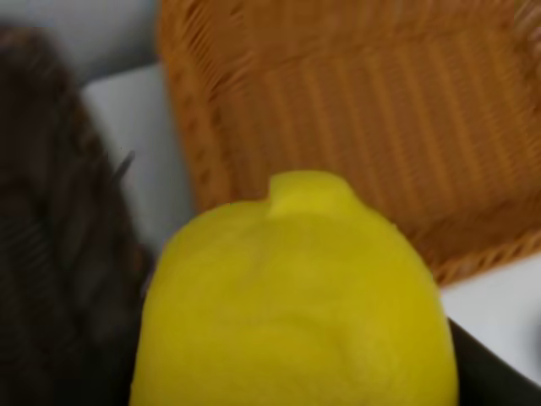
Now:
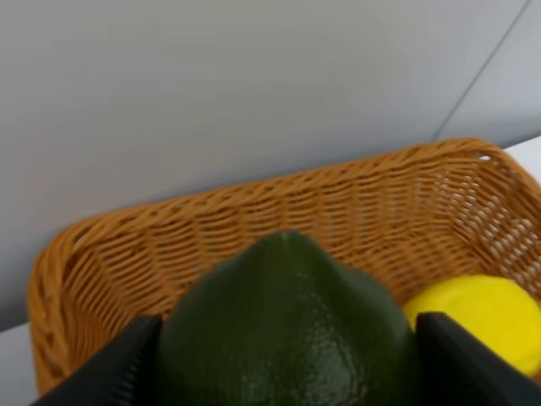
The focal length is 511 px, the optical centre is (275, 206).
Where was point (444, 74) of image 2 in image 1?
out of view
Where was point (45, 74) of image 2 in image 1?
out of view
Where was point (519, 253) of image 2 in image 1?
out of view
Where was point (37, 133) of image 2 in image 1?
out of view
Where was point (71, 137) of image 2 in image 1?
out of view
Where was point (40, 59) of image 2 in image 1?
out of view
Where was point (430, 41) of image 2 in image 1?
out of view
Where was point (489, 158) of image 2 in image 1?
out of view
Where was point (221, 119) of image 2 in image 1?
out of view
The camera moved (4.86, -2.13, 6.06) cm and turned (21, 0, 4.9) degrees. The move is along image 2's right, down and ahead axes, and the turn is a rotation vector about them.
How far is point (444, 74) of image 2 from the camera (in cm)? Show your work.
In image 1: out of view, so can't triangulate
Depth ≈ 40.4 cm
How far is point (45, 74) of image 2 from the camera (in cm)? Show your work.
In image 1: out of view, so can't triangulate
Depth ≈ 22.7 cm
